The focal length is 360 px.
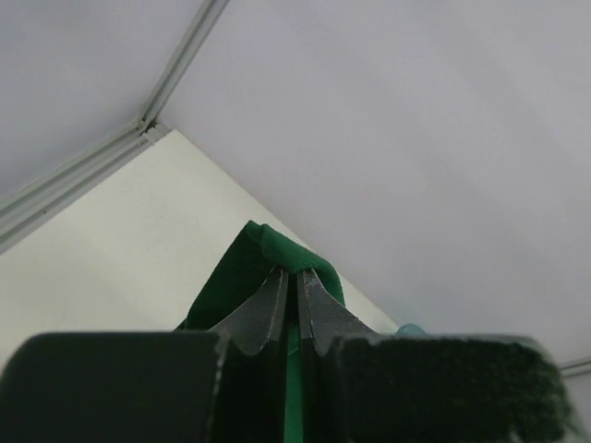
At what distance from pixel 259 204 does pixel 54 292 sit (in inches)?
19.25

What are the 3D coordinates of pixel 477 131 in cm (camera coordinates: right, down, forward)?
(34.3, -18.2, 68.3)

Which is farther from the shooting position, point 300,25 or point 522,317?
point 522,317

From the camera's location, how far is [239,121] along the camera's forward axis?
2.643ft

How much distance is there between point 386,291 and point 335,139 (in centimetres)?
43.9

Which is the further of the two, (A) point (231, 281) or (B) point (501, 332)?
(B) point (501, 332)

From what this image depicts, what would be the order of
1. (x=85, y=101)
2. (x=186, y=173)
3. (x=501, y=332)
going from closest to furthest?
(x=85, y=101) < (x=186, y=173) < (x=501, y=332)

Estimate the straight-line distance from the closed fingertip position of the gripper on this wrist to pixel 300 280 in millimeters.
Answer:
31

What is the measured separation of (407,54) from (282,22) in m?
0.24

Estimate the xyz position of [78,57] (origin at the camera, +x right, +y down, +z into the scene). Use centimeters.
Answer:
(-27.4, -21.2, 44.8)

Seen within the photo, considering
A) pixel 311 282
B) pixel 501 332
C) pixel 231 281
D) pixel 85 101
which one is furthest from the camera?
pixel 501 332

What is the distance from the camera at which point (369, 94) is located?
0.70 meters

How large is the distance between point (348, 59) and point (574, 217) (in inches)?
21.74

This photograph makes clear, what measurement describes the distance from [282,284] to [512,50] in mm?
680

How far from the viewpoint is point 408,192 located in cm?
79.3

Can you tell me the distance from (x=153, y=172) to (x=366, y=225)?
49.1cm

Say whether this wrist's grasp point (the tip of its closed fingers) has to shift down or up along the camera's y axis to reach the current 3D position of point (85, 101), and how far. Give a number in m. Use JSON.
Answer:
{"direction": "up", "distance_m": 0.211}

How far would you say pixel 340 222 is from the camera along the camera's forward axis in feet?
2.91

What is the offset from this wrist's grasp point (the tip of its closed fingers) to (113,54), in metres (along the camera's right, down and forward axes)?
(-0.262, -0.264, 0.365)

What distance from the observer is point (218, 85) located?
0.77 m

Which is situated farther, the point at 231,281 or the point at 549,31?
the point at 549,31

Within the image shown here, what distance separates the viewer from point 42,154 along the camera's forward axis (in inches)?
22.23

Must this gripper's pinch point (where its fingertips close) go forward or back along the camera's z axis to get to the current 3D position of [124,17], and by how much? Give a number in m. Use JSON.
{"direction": "forward", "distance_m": 0.317}

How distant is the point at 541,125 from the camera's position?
648 millimetres

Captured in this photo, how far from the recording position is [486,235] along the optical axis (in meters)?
0.80

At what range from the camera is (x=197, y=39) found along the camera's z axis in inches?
27.60

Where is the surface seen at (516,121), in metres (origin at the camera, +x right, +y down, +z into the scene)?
(0.401, -0.193, 0.655)
